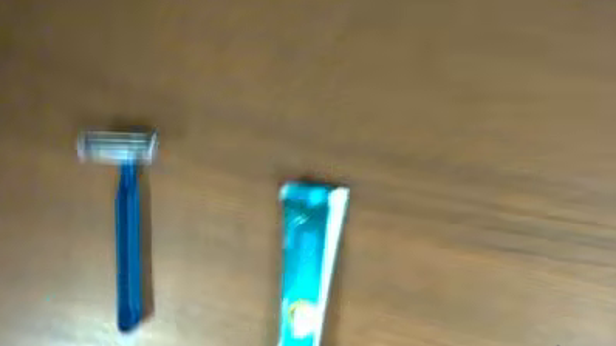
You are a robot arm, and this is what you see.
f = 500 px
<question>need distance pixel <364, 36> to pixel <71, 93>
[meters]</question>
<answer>0.173</answer>
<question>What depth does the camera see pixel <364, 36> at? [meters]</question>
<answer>0.272</answer>
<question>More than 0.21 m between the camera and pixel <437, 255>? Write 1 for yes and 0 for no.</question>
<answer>1</answer>
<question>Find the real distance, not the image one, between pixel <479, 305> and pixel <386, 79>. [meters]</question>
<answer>0.133</answer>
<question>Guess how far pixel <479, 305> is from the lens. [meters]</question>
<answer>0.266</answer>
